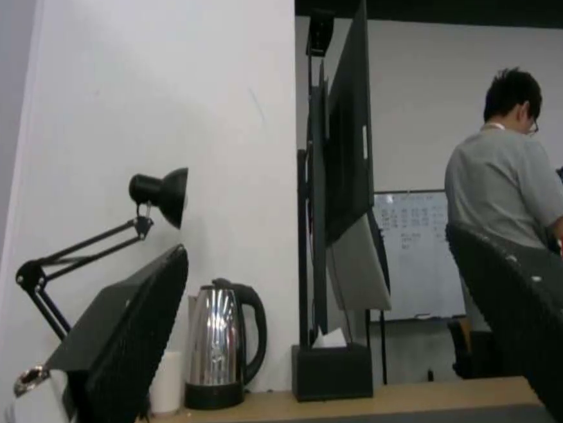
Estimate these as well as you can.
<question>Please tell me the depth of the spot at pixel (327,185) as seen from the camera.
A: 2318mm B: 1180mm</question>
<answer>B</answer>
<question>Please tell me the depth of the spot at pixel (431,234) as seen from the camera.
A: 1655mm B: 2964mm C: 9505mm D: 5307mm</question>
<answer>B</answer>
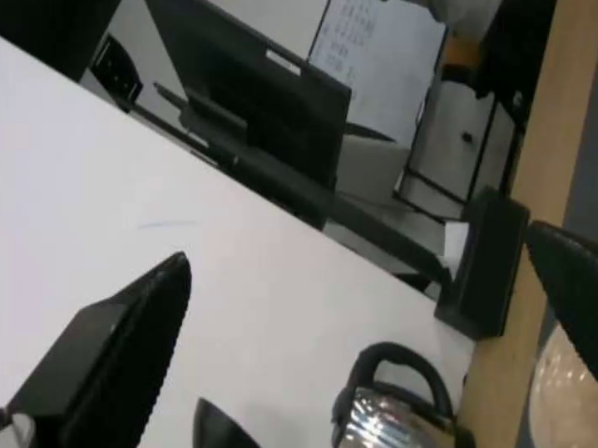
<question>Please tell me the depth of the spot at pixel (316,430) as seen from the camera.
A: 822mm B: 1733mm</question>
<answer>A</answer>
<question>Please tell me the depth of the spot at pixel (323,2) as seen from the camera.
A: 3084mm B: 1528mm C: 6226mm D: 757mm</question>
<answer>A</answer>
